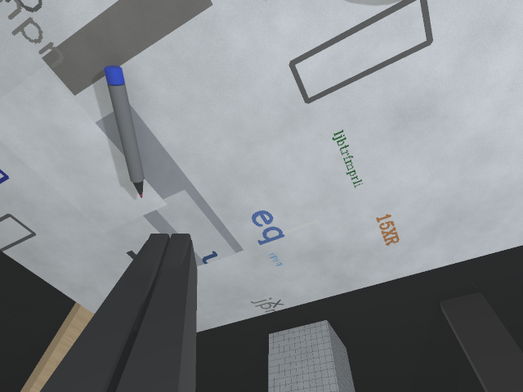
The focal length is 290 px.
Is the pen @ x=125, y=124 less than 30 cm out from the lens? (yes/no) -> yes
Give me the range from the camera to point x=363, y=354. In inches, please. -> 84 in
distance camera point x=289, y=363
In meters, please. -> 1.78 m
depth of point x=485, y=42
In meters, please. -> 0.17 m
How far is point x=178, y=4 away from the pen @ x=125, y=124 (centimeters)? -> 8 cm
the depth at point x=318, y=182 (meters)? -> 0.23 m
